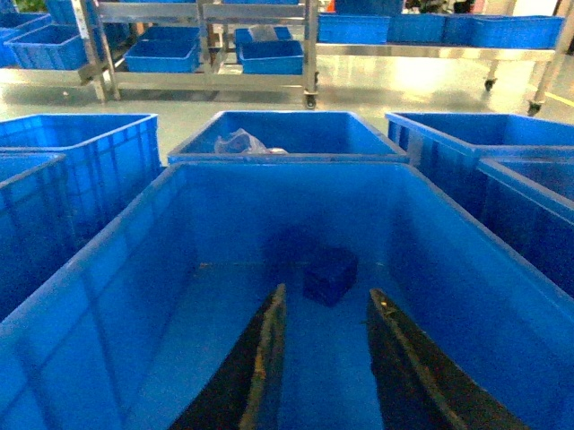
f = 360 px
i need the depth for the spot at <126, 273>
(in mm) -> 309 mm.
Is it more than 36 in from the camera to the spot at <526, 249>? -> No.
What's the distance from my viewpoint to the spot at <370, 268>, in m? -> 0.543 m.
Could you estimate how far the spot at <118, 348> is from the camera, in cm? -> 29.4 cm.
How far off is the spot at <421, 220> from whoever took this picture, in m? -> 0.426 m.
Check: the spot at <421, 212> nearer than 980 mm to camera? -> Yes.
